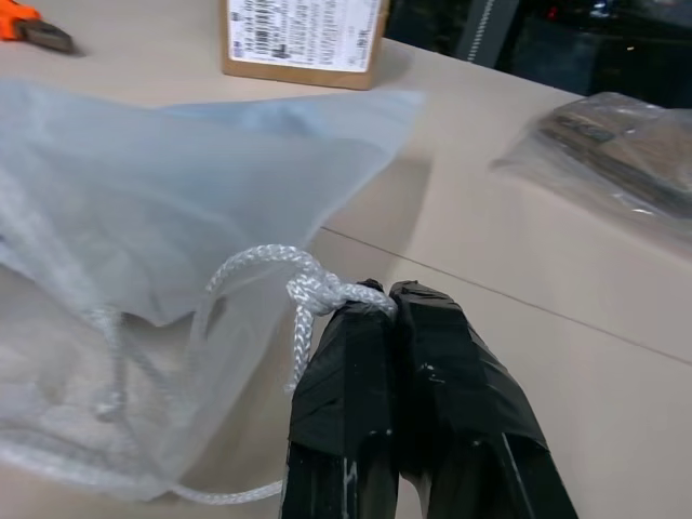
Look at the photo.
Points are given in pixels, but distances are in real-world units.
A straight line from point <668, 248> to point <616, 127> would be 10.8 cm long.
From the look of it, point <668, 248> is 27.8 cm from the camera.
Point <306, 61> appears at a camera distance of 36.8 cm.
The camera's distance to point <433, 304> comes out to 7.7 cm.
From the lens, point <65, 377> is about 13.6 cm away.
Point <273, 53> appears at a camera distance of 36.0 cm.
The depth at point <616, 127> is 32.8 cm.
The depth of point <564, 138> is 34.9 cm.
